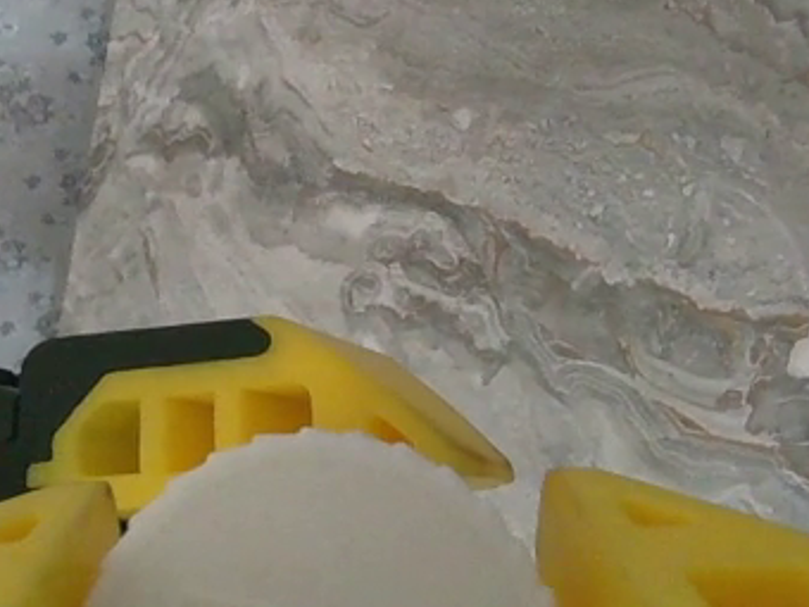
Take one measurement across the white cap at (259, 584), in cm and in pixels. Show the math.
Physical span ≈ 3.6 cm
Opposite edges: (96, 584), (538, 584)
Apparent span = 538 - 96 = 442 px
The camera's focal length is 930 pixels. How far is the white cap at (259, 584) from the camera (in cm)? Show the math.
Distance = focal length × physical span / apparent span = 930 × 3.6 / 442 = 7.6 cm
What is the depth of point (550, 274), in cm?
37.2
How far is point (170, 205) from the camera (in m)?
0.596
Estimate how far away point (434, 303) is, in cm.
41.6
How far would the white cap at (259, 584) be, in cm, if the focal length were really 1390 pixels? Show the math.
Distance = focal length × physical span / apparent span = 1390 × 3.6 / 442 = 11.3 cm
